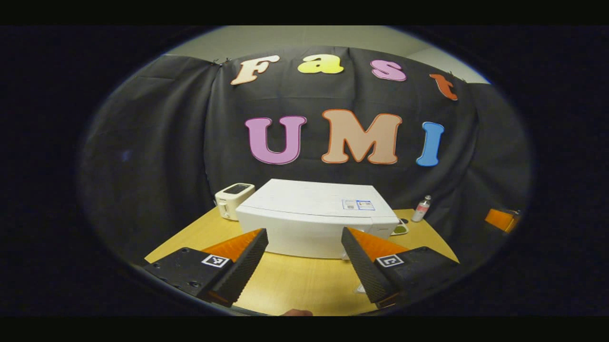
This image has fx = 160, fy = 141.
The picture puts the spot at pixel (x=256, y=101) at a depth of 0.645 m.
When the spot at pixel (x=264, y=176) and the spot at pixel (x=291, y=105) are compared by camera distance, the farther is the spot at pixel (x=264, y=176).
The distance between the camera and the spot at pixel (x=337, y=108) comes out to 0.586 m.
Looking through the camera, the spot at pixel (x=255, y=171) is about 0.752 m away.
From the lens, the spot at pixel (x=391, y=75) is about 0.492 m away.
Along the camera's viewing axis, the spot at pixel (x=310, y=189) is 0.510 m out.
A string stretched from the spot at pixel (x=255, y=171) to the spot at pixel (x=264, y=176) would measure 0.059 m.
